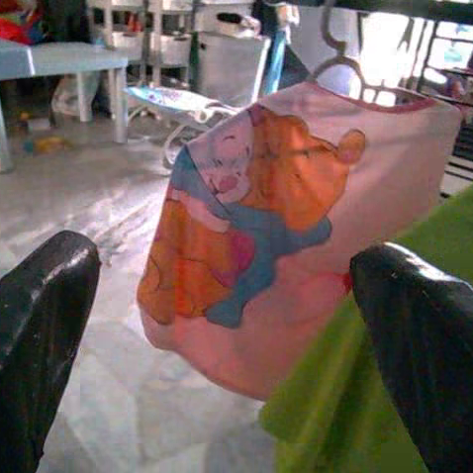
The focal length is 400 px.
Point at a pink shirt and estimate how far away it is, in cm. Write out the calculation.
Location: (290, 227)
Endpoints: (160, 347), (372, 104)
Size in pixels = √((372 - 160)² + (347 - 104)²) = 322 px
Physical size ≈ 43.7 cm
Distance = focal length × physical size / size in pixels = 400 × 43.7 / 322 = 54.3 cm
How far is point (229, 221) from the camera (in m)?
0.518
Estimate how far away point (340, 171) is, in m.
0.498
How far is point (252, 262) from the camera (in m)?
0.537
